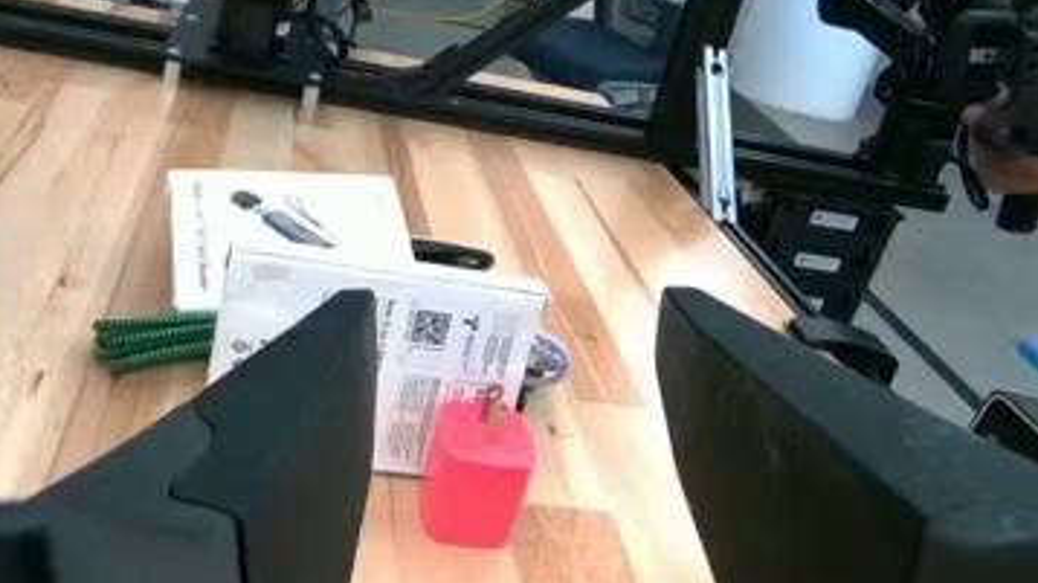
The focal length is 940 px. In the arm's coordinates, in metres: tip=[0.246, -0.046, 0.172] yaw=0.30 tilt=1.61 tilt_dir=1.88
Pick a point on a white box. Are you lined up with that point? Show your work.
White box: pixel (456, 317)
Going straight down, the gripper lands: below the picture
Offset right in the picture ≈ 0.017 m
Offset up in the picture ≈ 0.201 m
Picture right, in the arm's axes = (cos(yaw), sin(yaw)) = (cos(0.30), sin(0.30)) = (0.955, 0.296)
Picture up, in the arm's axes = (-sin(yaw), cos(yaw)) = (-0.296, 0.955)
Move = offset right × picture right + offset up × picture up = 0.017 × (0.955, 0.296) + 0.201 × (-0.296, 0.955) = (-0.043, 0.197) m
New position = tip + move = (0.246, -0.046) + (-0.043, 0.197) = (0.203, 0.151) m
Length of the move = √((-0.043)² + 0.197²) = 0.202 m
Lined up (within 0.02 m)? 0.202 ≥ 0.02, so no
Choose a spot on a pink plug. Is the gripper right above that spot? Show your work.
Pink plug: pixel (482, 453)
Going straight down, the gripper lands: below the picture
Offset right in the picture ≈ 0.035 m
Offset up in the picture ≈ 0.180 m
Picture right, in the arm's axes = (cos(yaw), sin(yaw)) = (cos(0.30), sin(0.30)) = (0.955, 0.296)
Picture up, in the arm's axes = (-sin(yaw), cos(yaw)) = (-0.296, 0.955)
Move = offset right × picture right + offset up × picture up = 0.035 × (0.955, 0.296) + 0.180 × (-0.296, 0.955) = (-0.020, 0.182) m
New position = tip + move = (0.246, -0.046) + (-0.020, 0.182) = (0.226, 0.136) m
Length of the move = √((-0.020)² + 0.182²) = 0.183 m
Lined up (within 0.02 m)? 0.183 ≥ 0.02, so no
